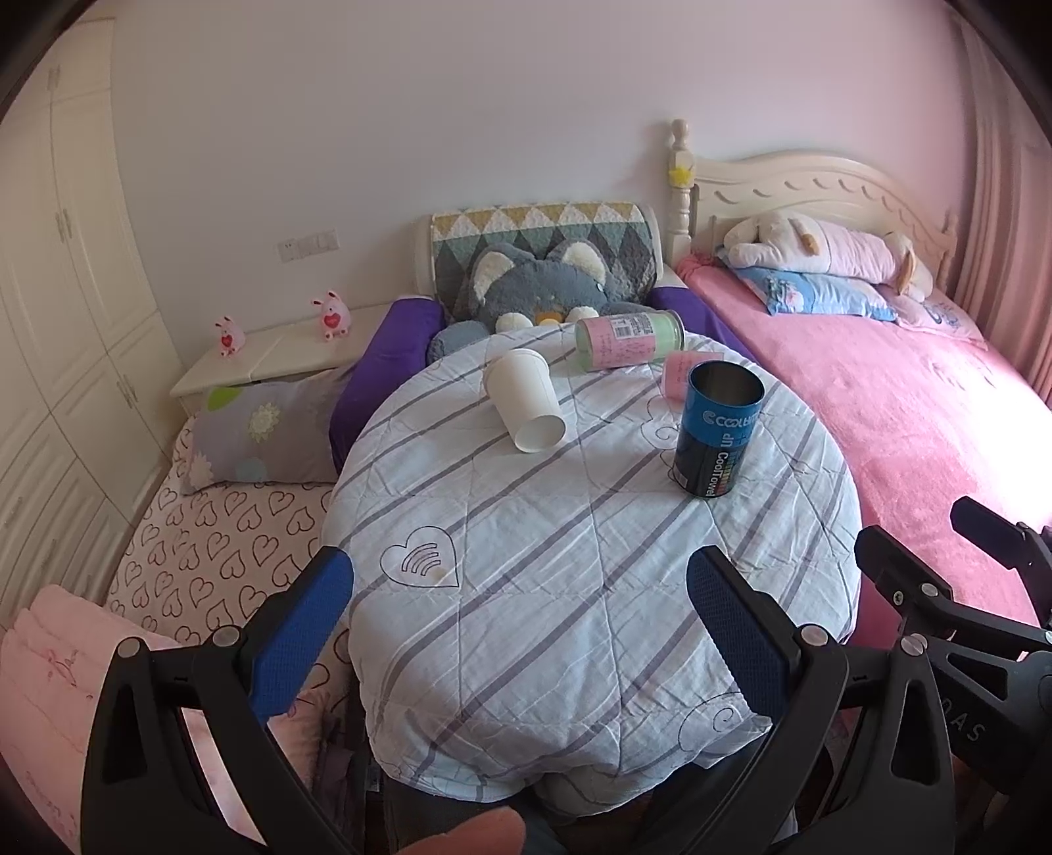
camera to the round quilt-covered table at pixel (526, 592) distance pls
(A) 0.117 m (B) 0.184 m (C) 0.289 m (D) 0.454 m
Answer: (C) 0.289 m
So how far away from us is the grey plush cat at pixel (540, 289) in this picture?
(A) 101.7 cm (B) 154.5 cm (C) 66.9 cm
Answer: (A) 101.7 cm
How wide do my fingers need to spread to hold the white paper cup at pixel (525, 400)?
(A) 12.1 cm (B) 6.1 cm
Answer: (B) 6.1 cm
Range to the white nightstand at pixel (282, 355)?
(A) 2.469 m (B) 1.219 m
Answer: (B) 1.219 m
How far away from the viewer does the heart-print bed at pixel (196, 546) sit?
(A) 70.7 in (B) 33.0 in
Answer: (B) 33.0 in
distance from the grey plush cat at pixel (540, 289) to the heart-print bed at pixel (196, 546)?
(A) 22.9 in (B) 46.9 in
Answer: (B) 46.9 in
